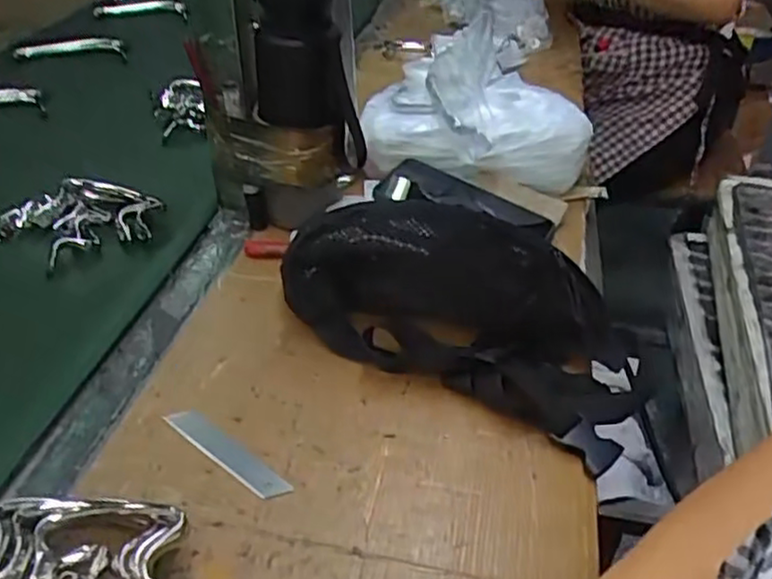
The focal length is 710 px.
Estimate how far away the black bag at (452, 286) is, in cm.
53.4
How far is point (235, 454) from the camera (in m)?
0.461
